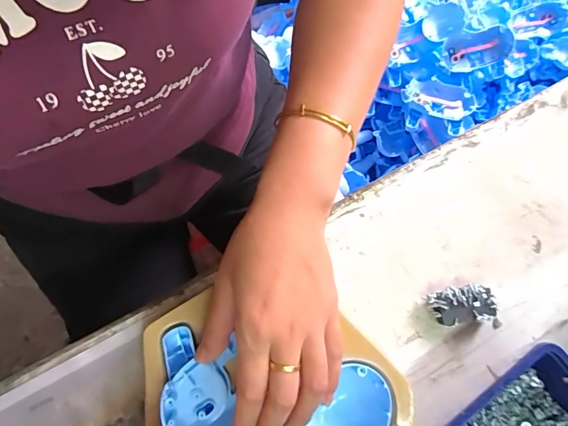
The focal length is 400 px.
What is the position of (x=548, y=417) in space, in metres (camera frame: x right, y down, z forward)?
(0.211, 0.163, 0.321)

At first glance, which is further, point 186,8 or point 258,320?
point 258,320

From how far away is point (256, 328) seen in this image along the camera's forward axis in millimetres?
238

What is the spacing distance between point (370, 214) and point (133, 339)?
22.7 centimetres

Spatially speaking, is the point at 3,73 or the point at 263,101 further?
the point at 263,101

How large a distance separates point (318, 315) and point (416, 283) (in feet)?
0.466

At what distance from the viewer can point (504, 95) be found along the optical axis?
860 mm

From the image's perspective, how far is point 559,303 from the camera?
368mm

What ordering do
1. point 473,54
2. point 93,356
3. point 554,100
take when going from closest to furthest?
point 93,356 < point 554,100 < point 473,54

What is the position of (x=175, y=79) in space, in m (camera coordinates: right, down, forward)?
(-0.059, -0.073, 0.220)

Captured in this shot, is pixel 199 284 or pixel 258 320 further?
pixel 199 284

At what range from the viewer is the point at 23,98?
0.184 m

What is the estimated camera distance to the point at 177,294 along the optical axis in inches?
12.98

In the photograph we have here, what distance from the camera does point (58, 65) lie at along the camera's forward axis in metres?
0.183

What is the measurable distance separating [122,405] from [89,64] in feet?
0.832

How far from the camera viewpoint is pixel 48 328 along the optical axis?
0.944 meters

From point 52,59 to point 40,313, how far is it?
0.955m

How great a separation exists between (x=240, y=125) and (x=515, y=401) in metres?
0.351

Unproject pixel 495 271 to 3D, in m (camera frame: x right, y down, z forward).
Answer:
(0.193, 0.053, 0.368)

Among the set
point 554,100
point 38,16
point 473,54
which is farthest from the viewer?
point 473,54

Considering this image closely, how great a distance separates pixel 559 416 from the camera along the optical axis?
319mm

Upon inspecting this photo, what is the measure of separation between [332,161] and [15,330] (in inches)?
39.17

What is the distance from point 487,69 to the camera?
789 mm
